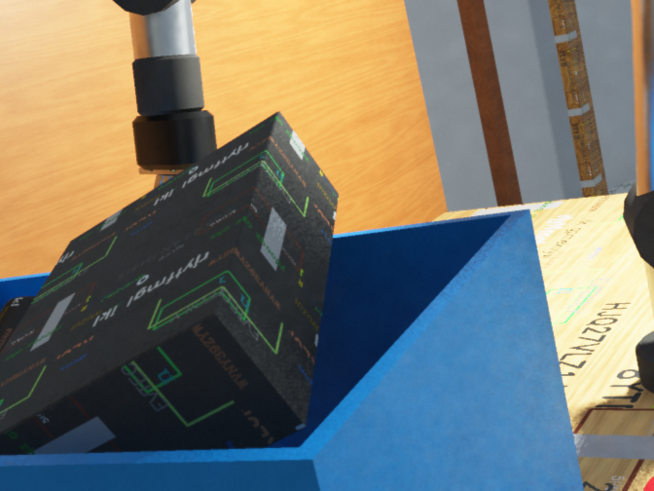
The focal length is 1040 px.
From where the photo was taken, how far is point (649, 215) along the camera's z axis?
0.784 meters

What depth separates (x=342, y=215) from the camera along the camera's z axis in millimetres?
1424

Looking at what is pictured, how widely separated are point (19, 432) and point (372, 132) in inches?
45.03

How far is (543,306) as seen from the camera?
581mm

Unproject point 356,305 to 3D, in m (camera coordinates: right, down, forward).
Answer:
(0.018, 0.036, 0.630)

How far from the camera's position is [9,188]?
3.090ft

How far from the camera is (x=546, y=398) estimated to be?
0.565 m

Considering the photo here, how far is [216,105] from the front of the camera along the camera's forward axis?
1209 mm

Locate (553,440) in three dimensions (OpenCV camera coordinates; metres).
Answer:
(0.123, 0.106, 0.567)

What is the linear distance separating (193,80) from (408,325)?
0.340 metres

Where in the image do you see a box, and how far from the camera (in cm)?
(173,317), 39.9 cm

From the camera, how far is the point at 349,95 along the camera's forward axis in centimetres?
146.7

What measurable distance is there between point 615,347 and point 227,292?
63.9 centimetres

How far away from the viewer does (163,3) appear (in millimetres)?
827

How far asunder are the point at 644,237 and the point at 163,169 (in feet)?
1.279
